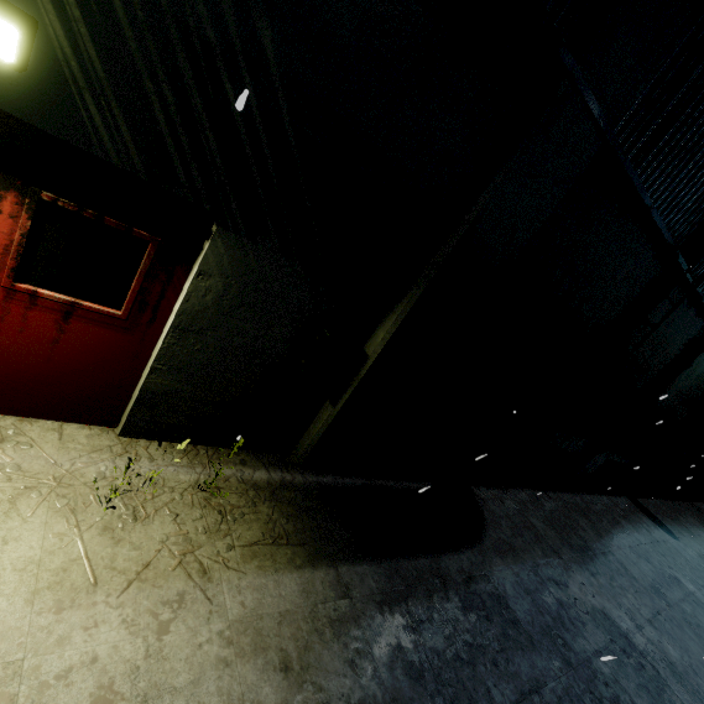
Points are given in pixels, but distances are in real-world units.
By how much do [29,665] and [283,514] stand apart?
2268 millimetres

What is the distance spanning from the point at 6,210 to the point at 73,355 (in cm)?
121

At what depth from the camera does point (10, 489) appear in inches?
117

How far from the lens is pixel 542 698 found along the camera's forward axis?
410 cm

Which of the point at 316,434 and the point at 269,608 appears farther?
the point at 316,434

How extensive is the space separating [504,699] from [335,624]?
1.92 metres

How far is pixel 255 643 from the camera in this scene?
301 cm

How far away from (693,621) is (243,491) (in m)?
9.59

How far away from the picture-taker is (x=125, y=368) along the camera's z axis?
362cm

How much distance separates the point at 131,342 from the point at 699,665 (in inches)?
388

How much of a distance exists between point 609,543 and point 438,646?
7000mm

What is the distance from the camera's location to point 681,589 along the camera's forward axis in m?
8.89

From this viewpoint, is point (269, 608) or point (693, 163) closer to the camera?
point (269, 608)

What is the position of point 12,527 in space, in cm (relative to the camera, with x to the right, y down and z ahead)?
(-237, 123, 277)

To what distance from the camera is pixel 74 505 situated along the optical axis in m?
3.12

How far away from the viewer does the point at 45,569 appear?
2668 mm

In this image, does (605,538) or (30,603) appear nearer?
(30,603)

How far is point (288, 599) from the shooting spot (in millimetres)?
3456

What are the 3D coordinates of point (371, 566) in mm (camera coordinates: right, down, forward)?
(214, 2345, 4311)

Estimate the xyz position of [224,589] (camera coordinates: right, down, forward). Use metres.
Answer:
(-1.04, 1.94, 3.22)

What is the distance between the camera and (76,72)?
233 cm

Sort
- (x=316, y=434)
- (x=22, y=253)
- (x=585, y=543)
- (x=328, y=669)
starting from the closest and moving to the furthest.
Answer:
(x=22, y=253), (x=328, y=669), (x=316, y=434), (x=585, y=543)

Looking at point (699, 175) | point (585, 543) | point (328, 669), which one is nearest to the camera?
point (328, 669)
